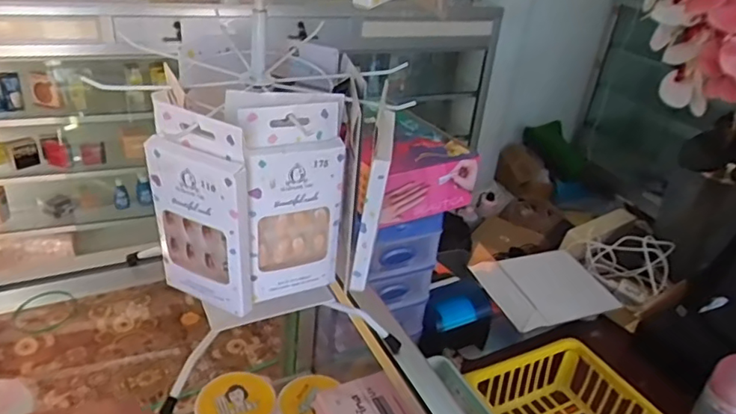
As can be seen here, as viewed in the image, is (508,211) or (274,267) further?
(508,211)

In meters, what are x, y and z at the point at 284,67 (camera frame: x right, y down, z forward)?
(-0.069, -0.116, 0.471)

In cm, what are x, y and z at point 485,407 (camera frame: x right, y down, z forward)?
(13.6, 23.4, 66.0)

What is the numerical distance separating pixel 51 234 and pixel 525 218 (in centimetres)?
179.9

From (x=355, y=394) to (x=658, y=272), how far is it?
721 mm

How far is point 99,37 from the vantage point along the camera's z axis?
157.7 centimetres

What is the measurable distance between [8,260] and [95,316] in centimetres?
31.4

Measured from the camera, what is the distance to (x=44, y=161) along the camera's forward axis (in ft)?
5.703

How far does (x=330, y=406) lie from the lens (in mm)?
500

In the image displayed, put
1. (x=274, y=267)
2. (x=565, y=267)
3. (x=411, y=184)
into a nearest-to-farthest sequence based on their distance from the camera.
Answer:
1. (x=274, y=267)
2. (x=411, y=184)
3. (x=565, y=267)

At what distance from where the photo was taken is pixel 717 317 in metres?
0.778

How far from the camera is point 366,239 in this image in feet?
1.316

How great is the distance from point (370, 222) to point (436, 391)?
0.164 metres

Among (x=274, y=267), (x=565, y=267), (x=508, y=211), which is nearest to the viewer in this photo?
(x=274, y=267)

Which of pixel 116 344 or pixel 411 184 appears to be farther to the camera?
pixel 116 344

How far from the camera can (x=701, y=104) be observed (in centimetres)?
94.9

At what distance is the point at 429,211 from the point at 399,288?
4.93 inches

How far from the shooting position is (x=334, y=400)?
1.649 ft

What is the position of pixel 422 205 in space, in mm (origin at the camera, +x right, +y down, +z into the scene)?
(62, -1, 643)

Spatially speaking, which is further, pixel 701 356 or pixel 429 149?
pixel 701 356

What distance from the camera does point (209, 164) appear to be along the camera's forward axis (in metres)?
0.341

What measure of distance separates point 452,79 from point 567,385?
6.535 ft

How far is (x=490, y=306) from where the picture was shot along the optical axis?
0.839m
